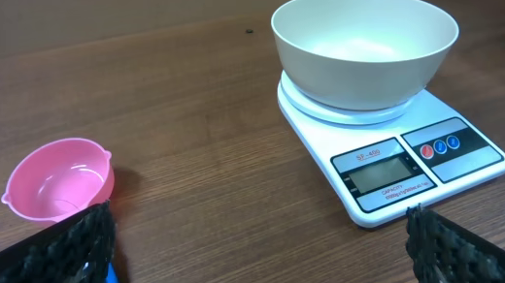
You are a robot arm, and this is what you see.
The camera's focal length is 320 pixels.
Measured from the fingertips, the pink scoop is 26 centimetres away.
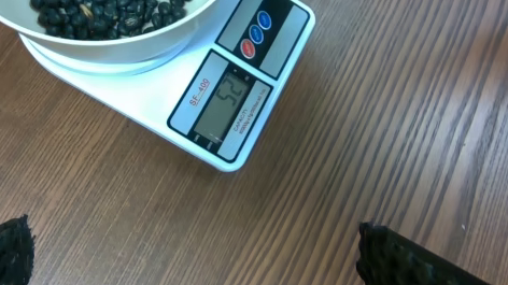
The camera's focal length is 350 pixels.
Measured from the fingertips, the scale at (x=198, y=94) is 17 centimetres away.
